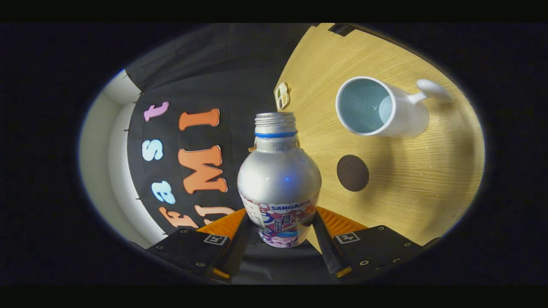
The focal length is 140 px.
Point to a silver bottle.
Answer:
(278, 179)

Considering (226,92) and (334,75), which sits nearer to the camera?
(334,75)

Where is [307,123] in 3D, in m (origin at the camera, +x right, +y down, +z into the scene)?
(0.073, -0.100, 0.322)

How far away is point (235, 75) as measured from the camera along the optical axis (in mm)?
576

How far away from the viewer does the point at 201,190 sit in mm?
658

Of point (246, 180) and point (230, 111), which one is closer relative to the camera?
point (246, 180)

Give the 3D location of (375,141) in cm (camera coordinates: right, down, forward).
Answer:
(13.4, -2.8, 15.5)

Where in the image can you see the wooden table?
[410,192]

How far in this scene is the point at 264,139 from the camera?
89 mm

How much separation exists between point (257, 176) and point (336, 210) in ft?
0.783

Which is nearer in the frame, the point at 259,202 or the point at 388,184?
the point at 259,202

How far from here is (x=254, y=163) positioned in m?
0.092

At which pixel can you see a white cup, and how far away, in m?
(376, 106), 0.118 m

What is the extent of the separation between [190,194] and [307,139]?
2.270 ft

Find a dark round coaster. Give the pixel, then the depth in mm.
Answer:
[352, 173], 205 mm

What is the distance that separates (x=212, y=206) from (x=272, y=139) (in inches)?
30.20

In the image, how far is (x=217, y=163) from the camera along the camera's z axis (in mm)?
655

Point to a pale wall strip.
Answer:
(115, 141)

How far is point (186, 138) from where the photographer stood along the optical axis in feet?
1.960

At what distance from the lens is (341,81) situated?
18.3 centimetres

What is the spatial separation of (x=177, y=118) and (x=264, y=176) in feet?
2.442

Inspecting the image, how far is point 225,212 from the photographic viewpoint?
27.87 inches
